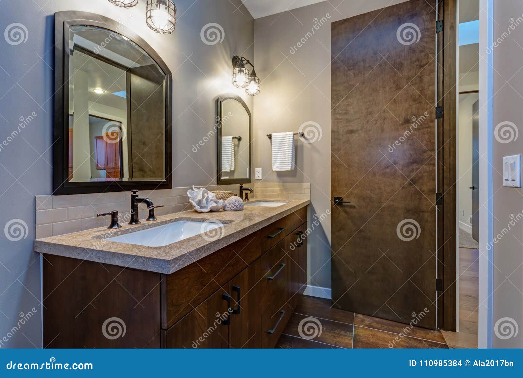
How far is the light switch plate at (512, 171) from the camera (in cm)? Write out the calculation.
Edges: (511, 155), (511, 187)
Actual size ≈ 10.9 cm
Size in pixels = 187 - 155 = 32 px
Focal length ≈ 250 px
Distance from the camera = focal length · actual size / size in pixels = 250 · 10.9 / 32 = 85.2 cm
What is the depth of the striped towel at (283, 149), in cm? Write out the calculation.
Edges: (282, 132), (283, 171)
Actual size ≈ 38.5 cm
Size in pixels = √((283 - 282)² + (171 - 132)²) = 39 px
Distance from the camera = focal length · actual size / size in pixels = 250 · 38.5 / 39 = 246.8 cm
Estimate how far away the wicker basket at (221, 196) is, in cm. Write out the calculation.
Edges: (212, 192), (235, 194)
Actual size ≈ 16.9 cm
Size in pixels = √((235 - 212)² + (194 - 192)²) = 23 px
Distance from the camera = focal length · actual size / size in pixels = 250 · 16.9 / 23 = 183.7 cm
